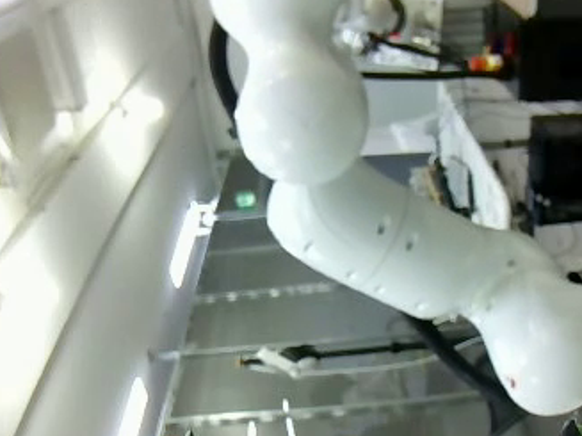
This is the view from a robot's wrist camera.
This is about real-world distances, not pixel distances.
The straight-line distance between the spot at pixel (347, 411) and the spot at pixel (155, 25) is 9.9ft.
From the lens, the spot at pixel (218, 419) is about 11.4ft away.
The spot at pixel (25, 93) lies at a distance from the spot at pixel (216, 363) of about 6.5ft.
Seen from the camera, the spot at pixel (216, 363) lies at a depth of 12.6ft.
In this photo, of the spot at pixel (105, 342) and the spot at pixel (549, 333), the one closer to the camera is the spot at pixel (549, 333).
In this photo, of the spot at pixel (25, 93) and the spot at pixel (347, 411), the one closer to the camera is the spot at pixel (25, 93).
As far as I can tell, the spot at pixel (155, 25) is 15.1ft from the camera.
